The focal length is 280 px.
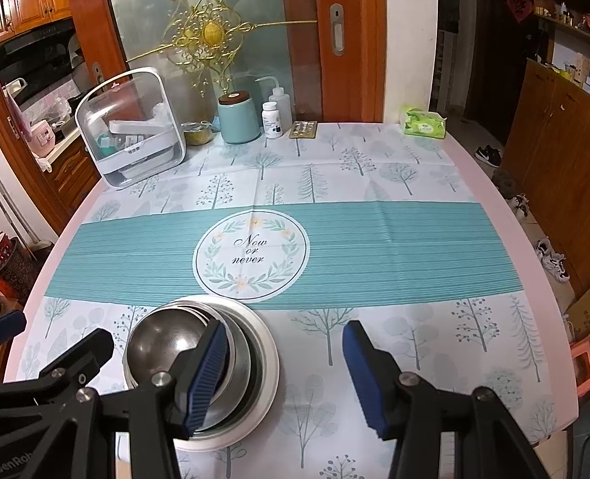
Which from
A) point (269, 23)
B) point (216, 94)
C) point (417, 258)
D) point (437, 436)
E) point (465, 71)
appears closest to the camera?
point (437, 436)

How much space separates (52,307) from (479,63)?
3.789 meters

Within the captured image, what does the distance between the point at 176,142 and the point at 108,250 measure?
329mm

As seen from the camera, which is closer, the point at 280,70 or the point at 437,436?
the point at 437,436

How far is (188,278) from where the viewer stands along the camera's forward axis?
0.434 m

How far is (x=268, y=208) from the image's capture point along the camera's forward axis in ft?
1.757

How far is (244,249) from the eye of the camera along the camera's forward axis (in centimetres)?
46.7

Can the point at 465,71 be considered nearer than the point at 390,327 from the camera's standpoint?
No

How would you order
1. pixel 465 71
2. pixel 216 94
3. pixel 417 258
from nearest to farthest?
1. pixel 417 258
2. pixel 216 94
3. pixel 465 71

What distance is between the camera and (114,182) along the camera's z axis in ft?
2.059

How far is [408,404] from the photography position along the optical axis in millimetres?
68

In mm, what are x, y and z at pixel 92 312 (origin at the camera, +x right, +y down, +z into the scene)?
(-375, 131, 391)

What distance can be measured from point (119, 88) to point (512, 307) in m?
0.972

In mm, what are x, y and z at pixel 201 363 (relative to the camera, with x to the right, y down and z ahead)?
(-33, 44, 86)

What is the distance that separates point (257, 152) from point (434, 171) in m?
0.455

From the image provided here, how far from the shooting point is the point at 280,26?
2.005 feet

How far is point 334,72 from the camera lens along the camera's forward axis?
69.5 cm

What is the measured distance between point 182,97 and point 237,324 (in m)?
0.794

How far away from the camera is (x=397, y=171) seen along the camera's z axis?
0.598 metres

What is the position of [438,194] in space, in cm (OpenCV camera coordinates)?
(31.5, -10.3, 53.8)

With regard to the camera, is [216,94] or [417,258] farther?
[216,94]

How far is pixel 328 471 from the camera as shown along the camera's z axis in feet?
0.753

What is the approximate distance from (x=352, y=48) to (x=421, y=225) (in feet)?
1.788
